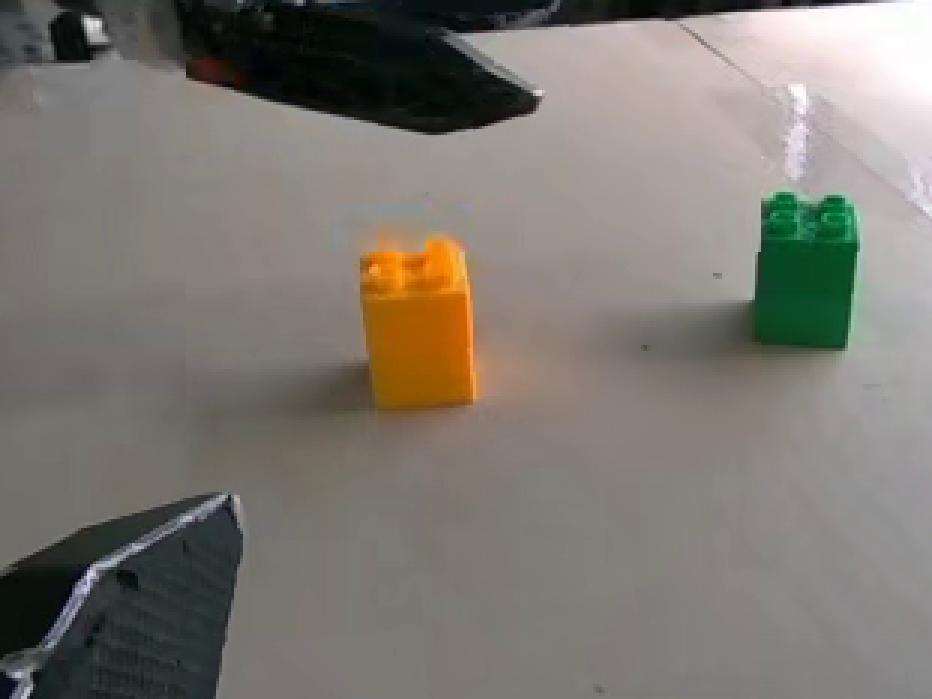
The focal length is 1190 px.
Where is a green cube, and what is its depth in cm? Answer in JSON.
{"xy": [813, 238], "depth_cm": 36.8}
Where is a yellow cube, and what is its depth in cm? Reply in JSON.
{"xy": [421, 334], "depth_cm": 34.3}
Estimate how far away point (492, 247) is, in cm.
45.4
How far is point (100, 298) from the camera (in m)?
0.429
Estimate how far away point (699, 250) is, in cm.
44.9
